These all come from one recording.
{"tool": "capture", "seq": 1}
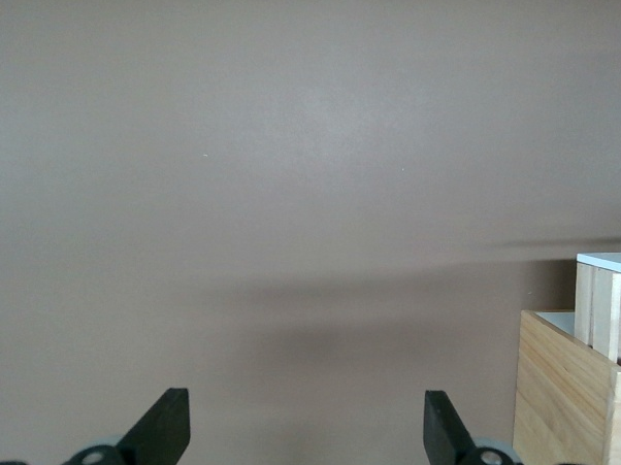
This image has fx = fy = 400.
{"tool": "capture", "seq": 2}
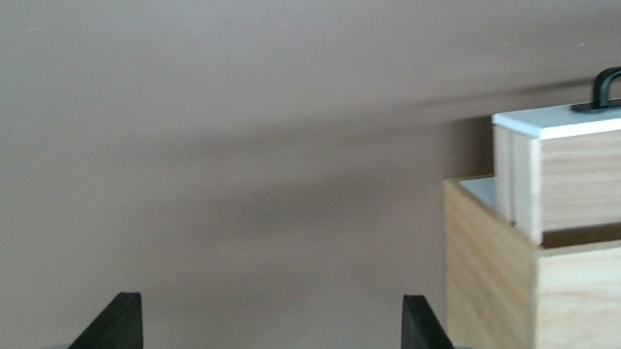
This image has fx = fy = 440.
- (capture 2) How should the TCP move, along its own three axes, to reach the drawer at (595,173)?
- right by 26.3cm; up by 1.3cm; forward by 21.6cm
